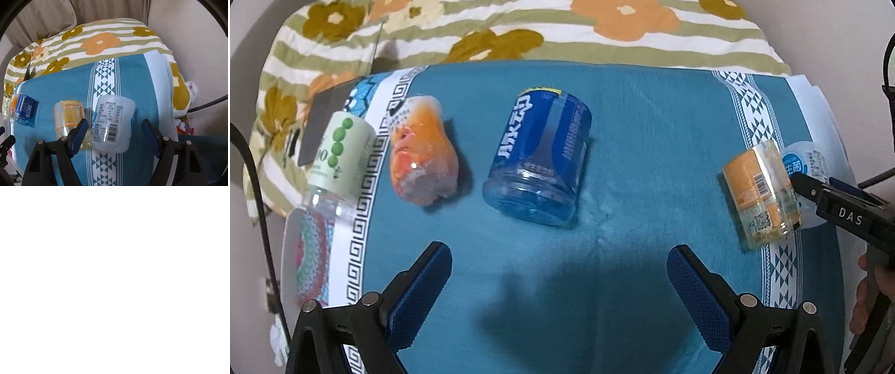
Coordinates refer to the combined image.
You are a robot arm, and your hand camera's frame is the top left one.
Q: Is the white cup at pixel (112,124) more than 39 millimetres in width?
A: yes
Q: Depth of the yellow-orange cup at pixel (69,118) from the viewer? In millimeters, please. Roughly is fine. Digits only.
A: 112
